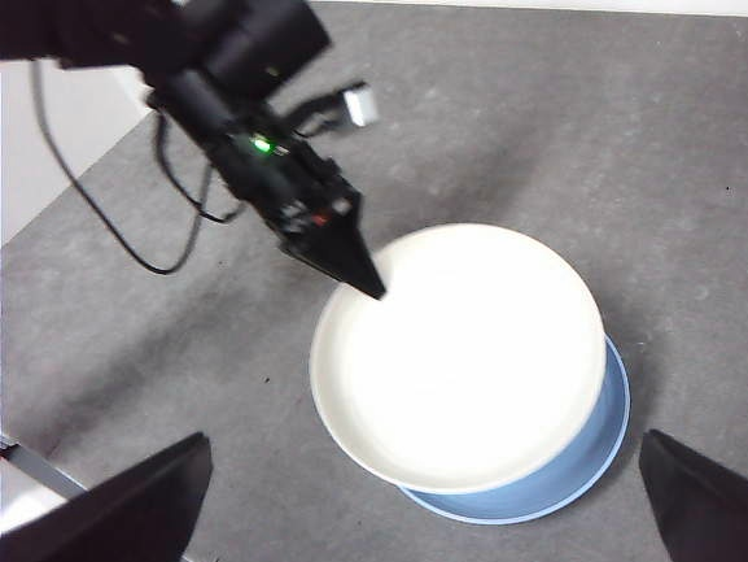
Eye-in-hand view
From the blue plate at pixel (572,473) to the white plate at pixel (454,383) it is 10.4 cm.
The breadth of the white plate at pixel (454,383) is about 18.3 cm.
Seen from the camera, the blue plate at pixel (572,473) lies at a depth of 40.3 cm.
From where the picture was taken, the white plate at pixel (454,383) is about 38.9 cm away.
